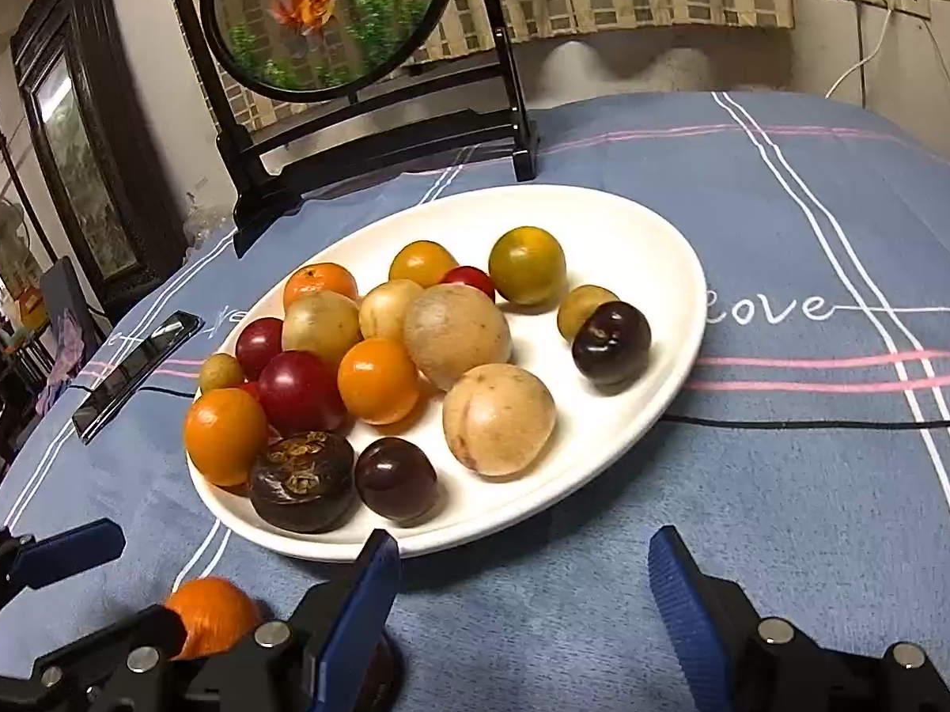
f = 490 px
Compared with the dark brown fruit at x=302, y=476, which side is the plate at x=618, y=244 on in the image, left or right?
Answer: Right.
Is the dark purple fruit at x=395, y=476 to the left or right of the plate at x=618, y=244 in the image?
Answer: Left.
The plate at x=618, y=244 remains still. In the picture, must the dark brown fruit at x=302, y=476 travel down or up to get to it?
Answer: Up.
